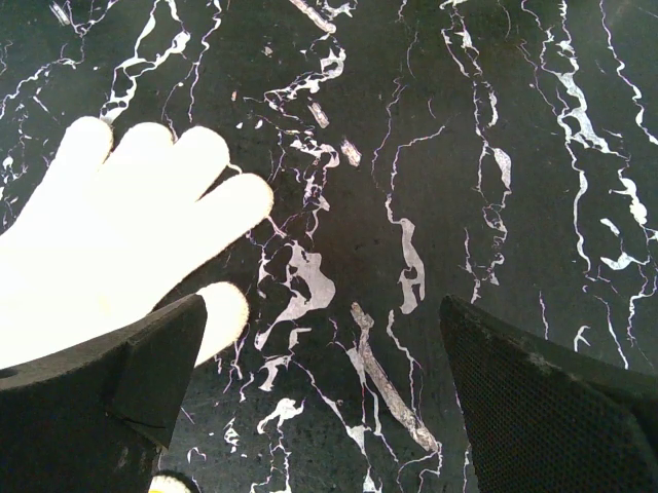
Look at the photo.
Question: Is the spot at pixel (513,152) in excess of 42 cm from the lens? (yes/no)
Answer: no

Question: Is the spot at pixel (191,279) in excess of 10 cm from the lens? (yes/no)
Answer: yes

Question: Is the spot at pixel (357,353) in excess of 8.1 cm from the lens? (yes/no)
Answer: yes

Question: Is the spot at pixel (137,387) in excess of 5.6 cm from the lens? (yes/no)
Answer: yes

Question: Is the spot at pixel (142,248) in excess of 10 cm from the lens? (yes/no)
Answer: yes

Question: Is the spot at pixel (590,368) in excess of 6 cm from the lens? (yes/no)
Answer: yes

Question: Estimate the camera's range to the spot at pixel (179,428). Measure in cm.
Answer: 18.1 cm

